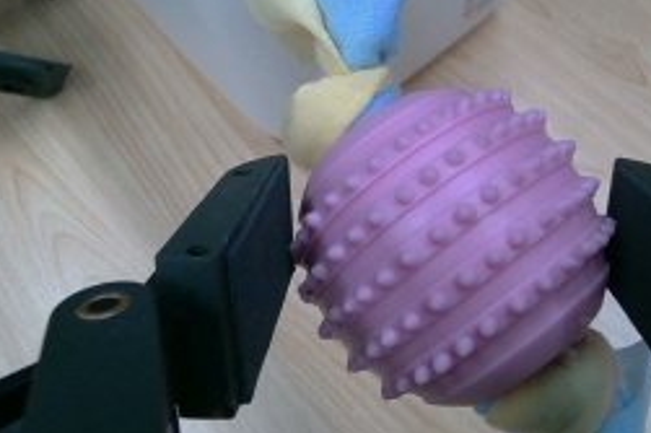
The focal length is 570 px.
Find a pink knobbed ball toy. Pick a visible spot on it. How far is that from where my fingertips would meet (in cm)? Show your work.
Where the fingertips would meet: pixel (448, 211), depth ≈ 11.2 cm
Pink knobbed ball toy: pixel (455, 234), depth ≈ 8.1 cm
Ahead = object depth − fingertip depth = 8.1 − 11.2 = -3.1 cm
Right of the fingertips ≈ -0.1 cm
Down from the fingertips ≈ 0.2 cm
Distance = √(ahead² + right² + down²) = √((-3.1)² + (-0.1)² + 0.2²) = 3.1 cm
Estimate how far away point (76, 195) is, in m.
0.283
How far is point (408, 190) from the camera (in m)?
0.083
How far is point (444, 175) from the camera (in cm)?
8.4
